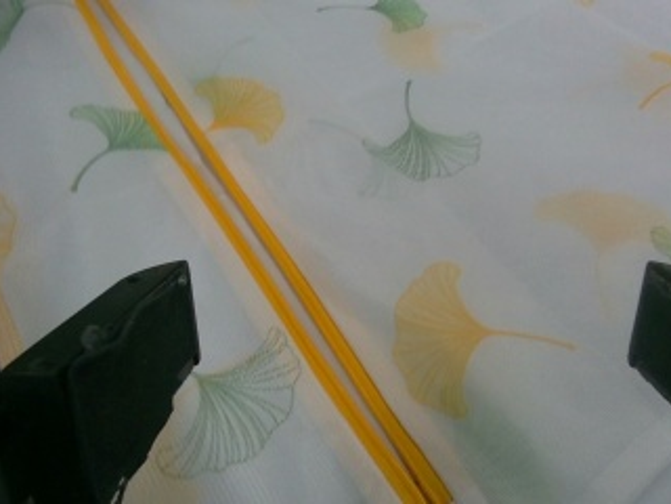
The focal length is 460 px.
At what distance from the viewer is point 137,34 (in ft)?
0.892

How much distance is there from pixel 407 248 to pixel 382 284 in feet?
0.063

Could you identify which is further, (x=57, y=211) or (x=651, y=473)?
(x=57, y=211)

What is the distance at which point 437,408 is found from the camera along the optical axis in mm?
152

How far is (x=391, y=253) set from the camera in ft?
0.606

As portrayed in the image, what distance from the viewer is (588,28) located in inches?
9.82

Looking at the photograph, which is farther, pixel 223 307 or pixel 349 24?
pixel 349 24

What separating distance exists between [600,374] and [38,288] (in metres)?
0.216

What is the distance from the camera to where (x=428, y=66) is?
0.795 feet

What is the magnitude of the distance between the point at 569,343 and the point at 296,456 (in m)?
0.103

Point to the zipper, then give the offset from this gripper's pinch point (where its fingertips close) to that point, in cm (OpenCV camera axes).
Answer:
(246, 240), offset (-5.5, -1.1, 8.3)

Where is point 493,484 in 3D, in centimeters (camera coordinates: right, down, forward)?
(5.0, 7.3, 13.9)

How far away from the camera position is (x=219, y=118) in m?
0.233

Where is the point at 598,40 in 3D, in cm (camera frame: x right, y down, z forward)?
(14.8, -11.9, 24.3)

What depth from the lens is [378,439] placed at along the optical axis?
0.150 m

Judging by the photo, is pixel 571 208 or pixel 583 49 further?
pixel 583 49

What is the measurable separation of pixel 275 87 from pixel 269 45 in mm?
36

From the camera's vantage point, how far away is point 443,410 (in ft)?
0.497
